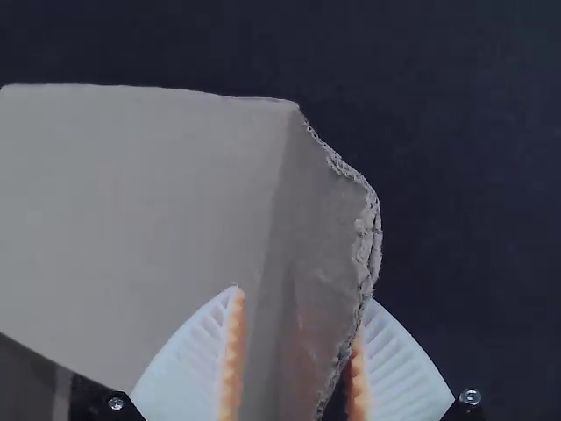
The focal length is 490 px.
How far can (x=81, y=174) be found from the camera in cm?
19.3

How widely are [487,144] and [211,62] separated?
197 millimetres

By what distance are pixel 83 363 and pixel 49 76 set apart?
291mm

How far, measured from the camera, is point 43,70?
37.1 centimetres

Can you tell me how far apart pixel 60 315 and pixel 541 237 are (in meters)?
0.261

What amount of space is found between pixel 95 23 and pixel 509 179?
360mm

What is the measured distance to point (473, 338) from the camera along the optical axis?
0.804 ft

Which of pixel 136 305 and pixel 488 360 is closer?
pixel 136 305

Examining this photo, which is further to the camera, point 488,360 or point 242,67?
point 242,67

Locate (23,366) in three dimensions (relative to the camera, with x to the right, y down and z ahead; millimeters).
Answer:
(-178, 98, 264)

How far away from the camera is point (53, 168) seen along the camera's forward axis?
0.196 meters

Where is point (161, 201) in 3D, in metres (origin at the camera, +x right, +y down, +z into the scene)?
(-0.049, -0.008, 0.185)

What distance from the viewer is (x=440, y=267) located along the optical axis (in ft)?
0.851

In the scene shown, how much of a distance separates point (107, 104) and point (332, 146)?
0.145 meters

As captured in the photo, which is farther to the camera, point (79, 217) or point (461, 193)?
point (461, 193)

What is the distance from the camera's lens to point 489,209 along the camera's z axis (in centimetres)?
26.1

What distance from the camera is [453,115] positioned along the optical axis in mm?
279

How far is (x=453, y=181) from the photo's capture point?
0.269m

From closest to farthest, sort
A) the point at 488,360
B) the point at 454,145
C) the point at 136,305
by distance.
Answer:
1. the point at 136,305
2. the point at 488,360
3. the point at 454,145

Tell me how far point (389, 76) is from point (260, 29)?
0.101 metres

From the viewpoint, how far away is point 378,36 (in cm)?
30.4

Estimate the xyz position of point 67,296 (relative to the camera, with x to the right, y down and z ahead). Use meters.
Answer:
(-0.098, 0.034, 0.192)

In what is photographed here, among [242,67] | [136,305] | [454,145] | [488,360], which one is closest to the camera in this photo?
[136,305]
